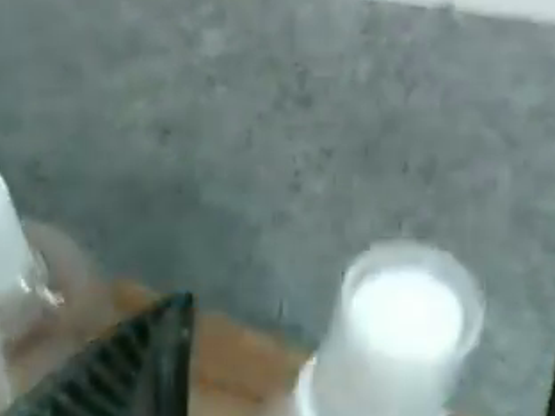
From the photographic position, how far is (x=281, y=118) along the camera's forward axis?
266 millimetres

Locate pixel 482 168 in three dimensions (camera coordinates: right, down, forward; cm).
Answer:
(6.6, -1.3, 25.6)

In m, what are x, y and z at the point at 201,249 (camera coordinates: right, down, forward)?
(-0.023, 0.013, 0.247)

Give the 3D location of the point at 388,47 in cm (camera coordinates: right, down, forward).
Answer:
(3.9, -5.6, 27.7)

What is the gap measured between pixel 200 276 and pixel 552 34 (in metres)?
0.148

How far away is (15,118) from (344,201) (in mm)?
113

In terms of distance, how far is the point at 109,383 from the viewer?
0.104 metres

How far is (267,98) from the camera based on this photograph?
0.883ft

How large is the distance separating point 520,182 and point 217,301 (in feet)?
0.334

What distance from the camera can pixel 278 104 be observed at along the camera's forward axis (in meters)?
0.268

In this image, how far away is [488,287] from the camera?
0.239m

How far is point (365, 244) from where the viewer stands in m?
0.246

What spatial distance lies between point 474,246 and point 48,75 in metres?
0.153

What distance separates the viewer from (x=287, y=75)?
273mm

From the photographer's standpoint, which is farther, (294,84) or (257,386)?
(294,84)

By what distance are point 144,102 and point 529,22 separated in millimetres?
137

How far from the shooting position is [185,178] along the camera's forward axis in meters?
0.257

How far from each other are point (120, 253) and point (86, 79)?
0.067 m

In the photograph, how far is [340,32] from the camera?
0.280 meters

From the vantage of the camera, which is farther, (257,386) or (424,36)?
(424,36)

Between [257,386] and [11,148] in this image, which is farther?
[11,148]
